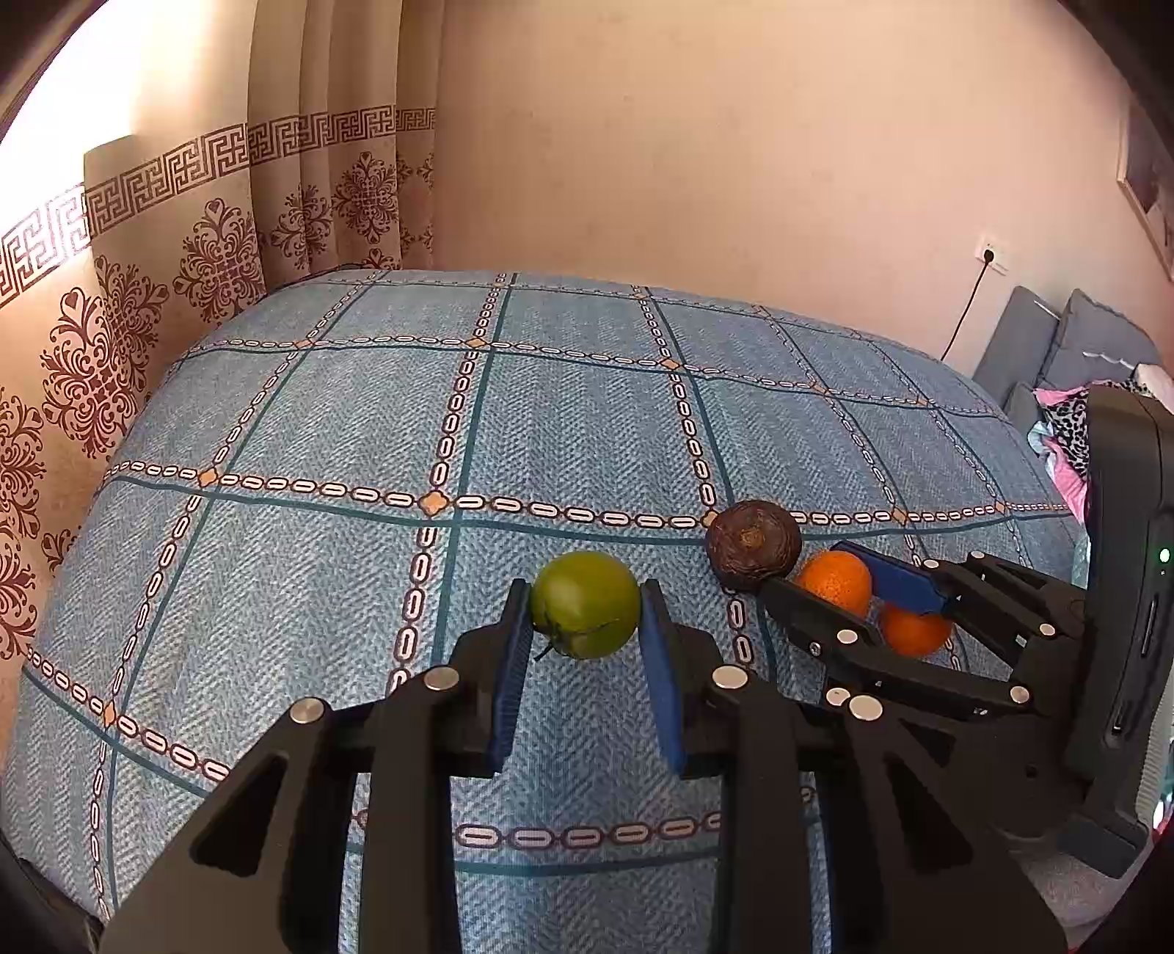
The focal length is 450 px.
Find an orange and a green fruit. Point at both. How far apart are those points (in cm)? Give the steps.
Orange: at (837, 577), depth ≈ 15.0 cm
Green fruit: at (585, 597), depth ≈ 11.0 cm
Difference across the image ≈ 9.7 cm
Depth difference = 15.0 - 11.0 = 4.0 cm
Total distance = √(difference across the image² + depth difference²) = √(9.7² + 4.0²) = 10.5 cm
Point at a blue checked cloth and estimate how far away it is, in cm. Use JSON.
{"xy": [332, 492], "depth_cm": 18.0}
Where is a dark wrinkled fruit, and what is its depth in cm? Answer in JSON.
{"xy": [752, 541], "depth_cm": 17.4}
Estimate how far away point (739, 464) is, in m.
0.232
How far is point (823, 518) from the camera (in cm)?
21.5
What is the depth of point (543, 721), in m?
0.133
